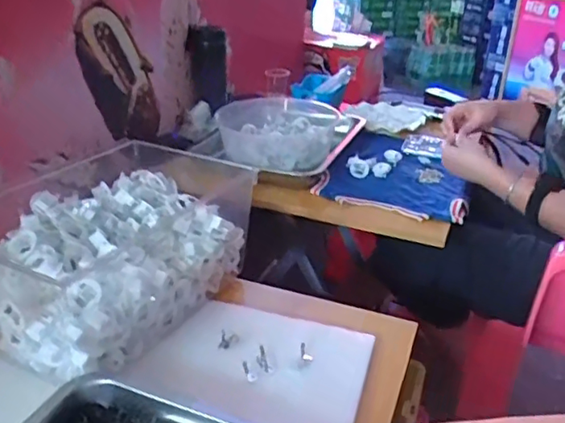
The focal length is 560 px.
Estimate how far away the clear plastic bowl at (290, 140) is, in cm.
120.1
